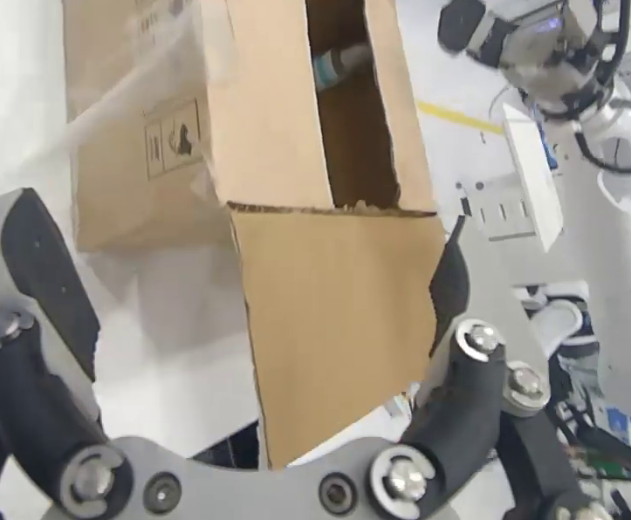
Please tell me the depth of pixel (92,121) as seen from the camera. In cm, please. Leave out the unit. 25.5
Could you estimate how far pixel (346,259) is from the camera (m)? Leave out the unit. 0.291
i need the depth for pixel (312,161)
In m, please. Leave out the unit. 0.273
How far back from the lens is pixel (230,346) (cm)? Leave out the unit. 40.9
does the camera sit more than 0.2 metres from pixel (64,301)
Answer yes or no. No.
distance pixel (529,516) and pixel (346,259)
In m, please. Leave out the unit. 0.217
